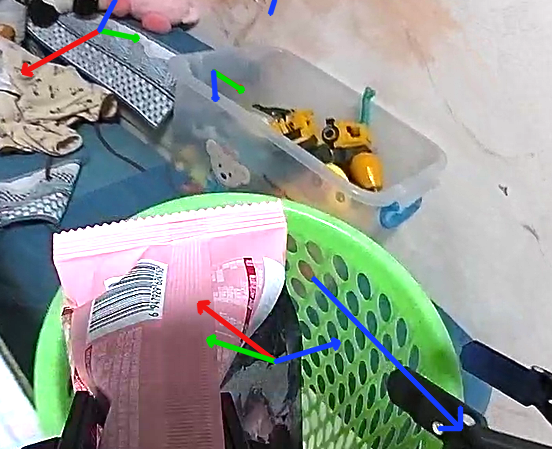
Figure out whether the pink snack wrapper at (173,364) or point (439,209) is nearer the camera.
pink snack wrapper at (173,364)
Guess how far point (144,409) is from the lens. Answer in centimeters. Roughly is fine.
10
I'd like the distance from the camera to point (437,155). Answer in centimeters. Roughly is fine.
84
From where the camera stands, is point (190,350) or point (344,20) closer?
point (190,350)
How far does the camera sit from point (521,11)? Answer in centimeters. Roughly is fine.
67
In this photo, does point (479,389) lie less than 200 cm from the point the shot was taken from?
Yes.
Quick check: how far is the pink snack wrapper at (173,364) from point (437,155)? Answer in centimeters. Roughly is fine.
81
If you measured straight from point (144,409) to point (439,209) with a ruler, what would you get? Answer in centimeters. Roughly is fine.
86
